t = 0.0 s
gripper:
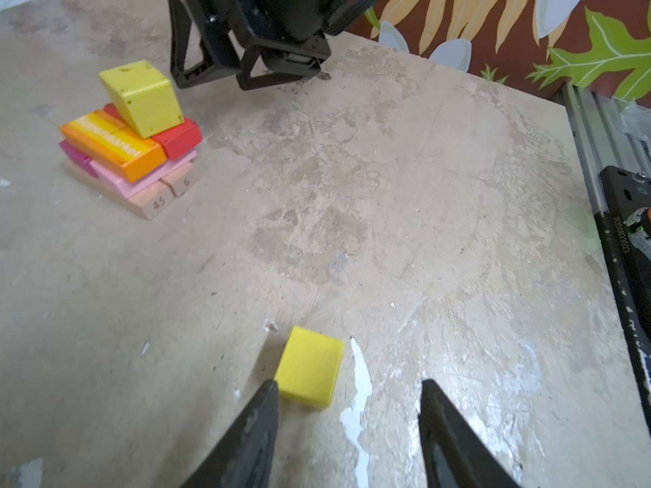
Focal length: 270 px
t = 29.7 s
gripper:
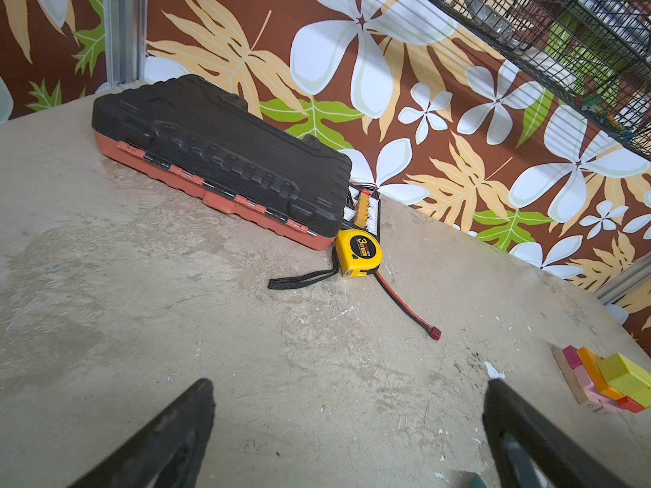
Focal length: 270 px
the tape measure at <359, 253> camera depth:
0.331 m
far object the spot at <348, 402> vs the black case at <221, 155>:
the black case at <221, 155>
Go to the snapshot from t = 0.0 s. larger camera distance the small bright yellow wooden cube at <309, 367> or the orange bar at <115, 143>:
the orange bar
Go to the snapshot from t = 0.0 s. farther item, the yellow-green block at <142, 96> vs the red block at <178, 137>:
the red block
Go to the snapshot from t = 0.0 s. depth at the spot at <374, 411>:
0.159 m
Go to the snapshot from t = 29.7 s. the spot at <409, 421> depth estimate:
0.235 m
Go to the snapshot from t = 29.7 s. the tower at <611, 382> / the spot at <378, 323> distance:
0.310 m
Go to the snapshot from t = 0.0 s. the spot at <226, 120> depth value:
0.284 m
